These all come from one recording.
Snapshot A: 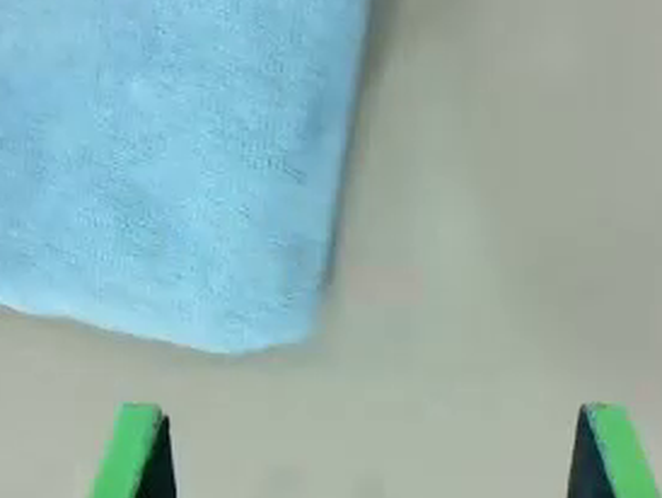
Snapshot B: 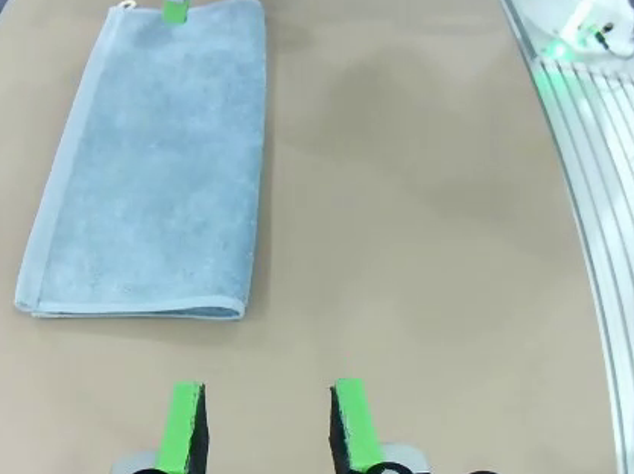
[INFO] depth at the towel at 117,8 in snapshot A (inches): 9.1
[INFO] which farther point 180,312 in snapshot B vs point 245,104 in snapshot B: point 245,104 in snapshot B
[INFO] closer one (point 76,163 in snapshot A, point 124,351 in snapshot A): point 76,163 in snapshot A
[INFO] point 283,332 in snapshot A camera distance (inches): 9.9
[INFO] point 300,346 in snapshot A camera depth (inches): 10.9
